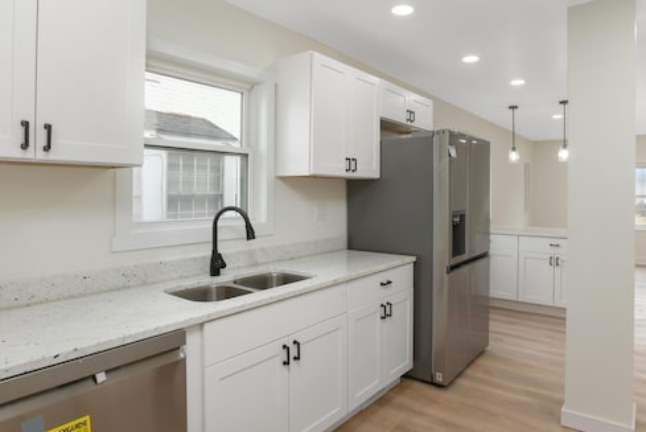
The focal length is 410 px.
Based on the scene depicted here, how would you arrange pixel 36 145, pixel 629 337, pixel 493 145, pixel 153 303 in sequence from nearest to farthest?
pixel 36 145, pixel 153 303, pixel 629 337, pixel 493 145

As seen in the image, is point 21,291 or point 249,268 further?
point 249,268

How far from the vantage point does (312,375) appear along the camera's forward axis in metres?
2.18

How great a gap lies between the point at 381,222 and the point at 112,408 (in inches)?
88.8

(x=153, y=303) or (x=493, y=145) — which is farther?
(x=493, y=145)

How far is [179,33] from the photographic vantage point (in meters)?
2.26

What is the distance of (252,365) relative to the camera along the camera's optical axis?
185 cm

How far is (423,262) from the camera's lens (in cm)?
301

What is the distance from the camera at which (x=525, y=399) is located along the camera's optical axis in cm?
280

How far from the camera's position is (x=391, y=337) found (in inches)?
111

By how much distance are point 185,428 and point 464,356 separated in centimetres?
231

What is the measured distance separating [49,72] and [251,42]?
139 centimetres

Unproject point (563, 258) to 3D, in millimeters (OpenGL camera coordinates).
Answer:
(2664, -463, -4506)

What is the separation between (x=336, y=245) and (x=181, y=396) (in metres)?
1.94

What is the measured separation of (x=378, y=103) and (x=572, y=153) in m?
1.44

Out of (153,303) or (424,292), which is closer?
(153,303)

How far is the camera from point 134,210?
7.34 feet

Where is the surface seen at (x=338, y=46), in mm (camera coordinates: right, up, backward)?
(129, 1359, -3245)

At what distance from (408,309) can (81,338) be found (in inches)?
85.5

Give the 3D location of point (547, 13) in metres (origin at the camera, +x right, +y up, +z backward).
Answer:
(1.45, 1.30, -2.54)

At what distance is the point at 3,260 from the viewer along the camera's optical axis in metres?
1.72

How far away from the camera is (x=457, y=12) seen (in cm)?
257

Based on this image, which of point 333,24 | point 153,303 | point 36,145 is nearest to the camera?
point 36,145
